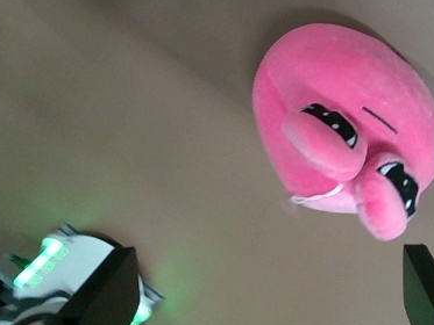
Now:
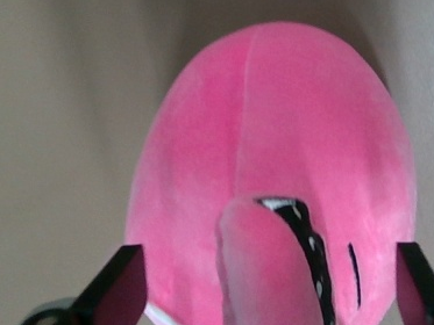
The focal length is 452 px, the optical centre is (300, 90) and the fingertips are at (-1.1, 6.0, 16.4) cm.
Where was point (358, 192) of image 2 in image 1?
[348, 82]
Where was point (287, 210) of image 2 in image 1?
[307, 109]
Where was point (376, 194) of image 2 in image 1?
[359, 77]
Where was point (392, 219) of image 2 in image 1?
[380, 82]
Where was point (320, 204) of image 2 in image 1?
[333, 100]
